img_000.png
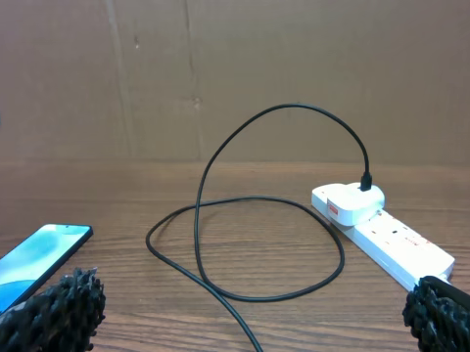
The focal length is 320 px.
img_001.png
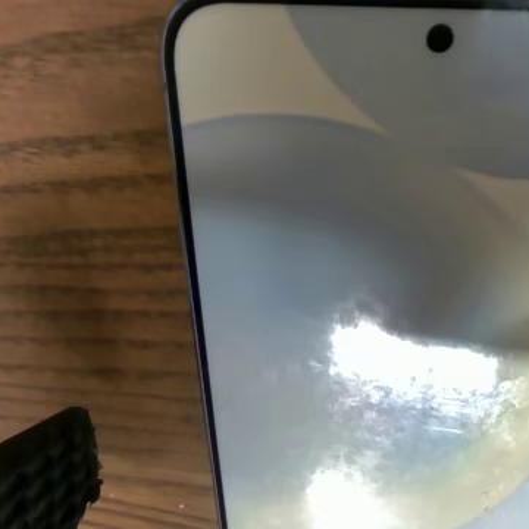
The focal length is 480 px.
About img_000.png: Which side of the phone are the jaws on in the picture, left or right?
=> Right.
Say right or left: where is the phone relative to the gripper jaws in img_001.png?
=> Right.
